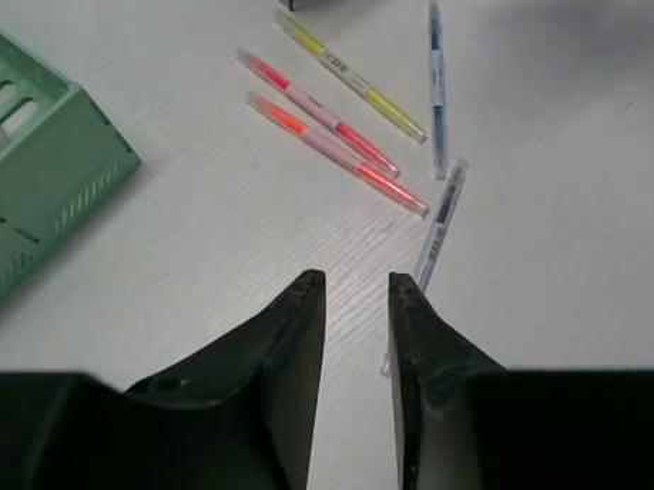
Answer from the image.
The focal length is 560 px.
### From the wrist camera's view, which side of the blue pen at (438,80) faces away from the gripper: right or left?
1. right
2. left
1

### Between the pink-red pen at (267,73) and the blue pen at (438,80), which would min() with key set to pixel x return, the pink-red pen at (267,73) or the blue pen at (438,80)?
1. the pink-red pen
2. the blue pen
1

